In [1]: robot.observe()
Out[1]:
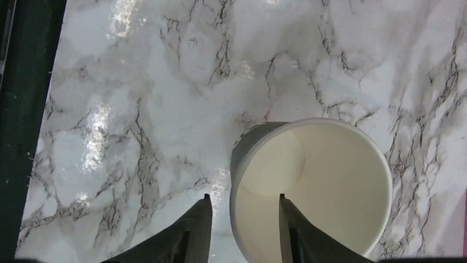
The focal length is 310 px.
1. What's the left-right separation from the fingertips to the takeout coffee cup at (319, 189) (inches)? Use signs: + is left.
-2.0
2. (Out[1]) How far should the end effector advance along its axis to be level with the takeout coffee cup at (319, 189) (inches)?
2.0
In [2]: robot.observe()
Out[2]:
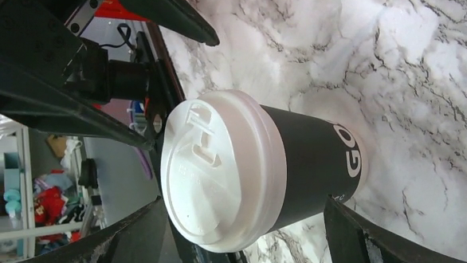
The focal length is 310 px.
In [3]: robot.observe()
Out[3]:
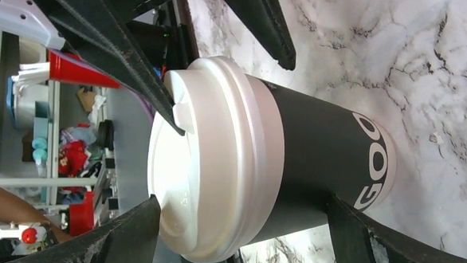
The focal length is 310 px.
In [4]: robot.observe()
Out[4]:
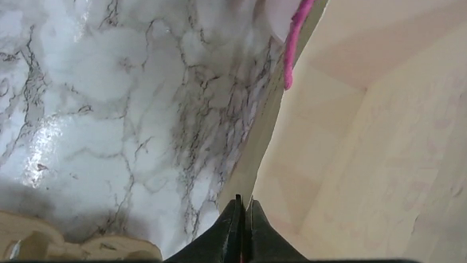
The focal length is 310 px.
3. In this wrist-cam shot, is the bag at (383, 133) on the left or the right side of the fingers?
right
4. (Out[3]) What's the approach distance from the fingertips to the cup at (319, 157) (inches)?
0.3
